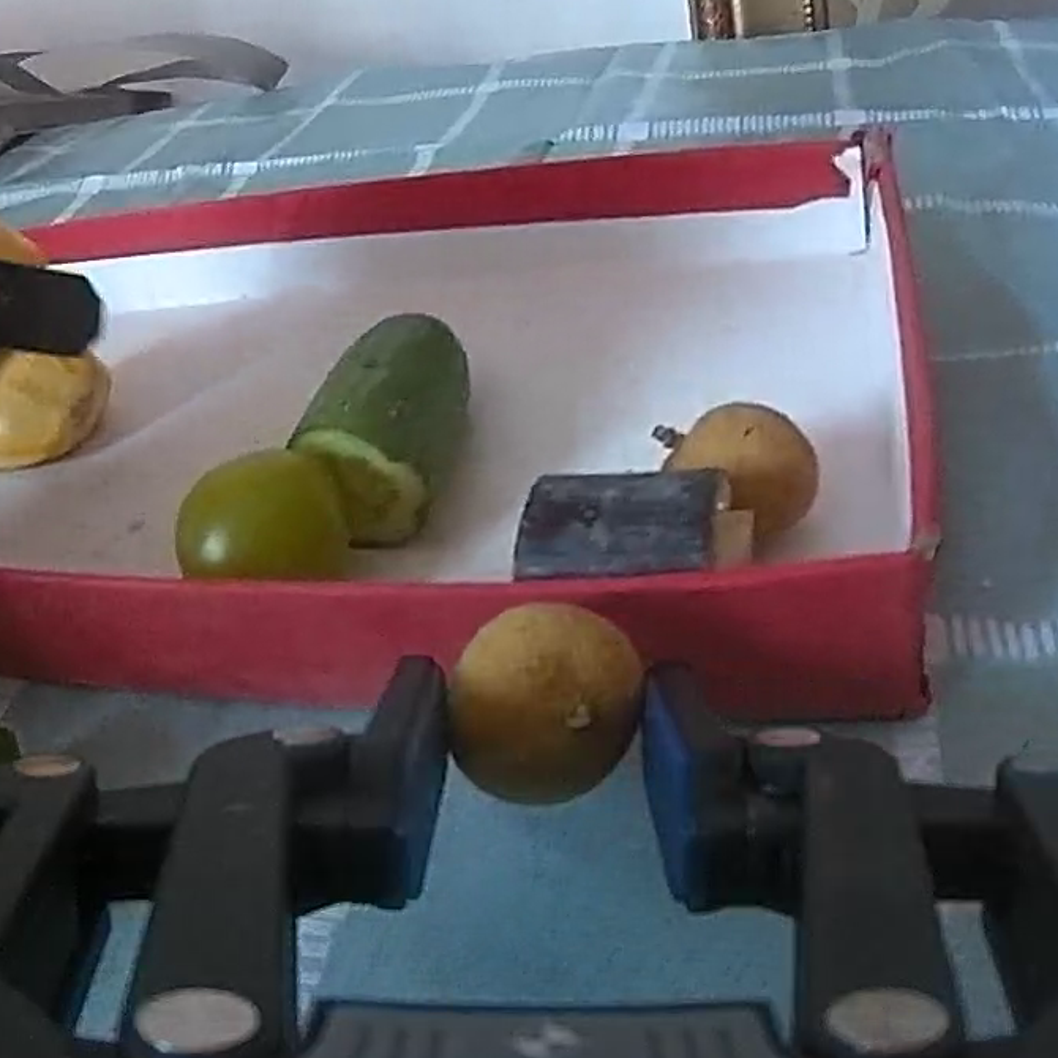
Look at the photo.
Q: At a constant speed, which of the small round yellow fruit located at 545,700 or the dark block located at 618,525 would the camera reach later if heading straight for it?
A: the dark block
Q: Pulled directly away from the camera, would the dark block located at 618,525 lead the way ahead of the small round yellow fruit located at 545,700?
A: yes
